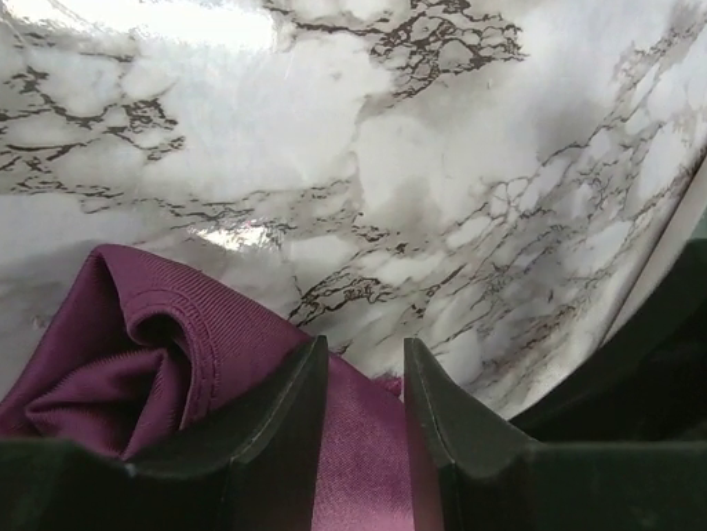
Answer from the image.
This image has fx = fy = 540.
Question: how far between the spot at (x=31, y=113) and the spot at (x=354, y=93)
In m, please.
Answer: Approximately 0.071 meters.

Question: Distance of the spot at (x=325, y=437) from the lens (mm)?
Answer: Approximately 144 millimeters.

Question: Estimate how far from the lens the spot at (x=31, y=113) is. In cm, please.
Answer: Approximately 9.2 centimeters.

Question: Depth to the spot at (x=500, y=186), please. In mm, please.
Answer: Approximately 194 millimeters.

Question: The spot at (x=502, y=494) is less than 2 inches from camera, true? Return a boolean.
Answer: True

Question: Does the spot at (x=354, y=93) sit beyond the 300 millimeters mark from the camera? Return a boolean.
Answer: False

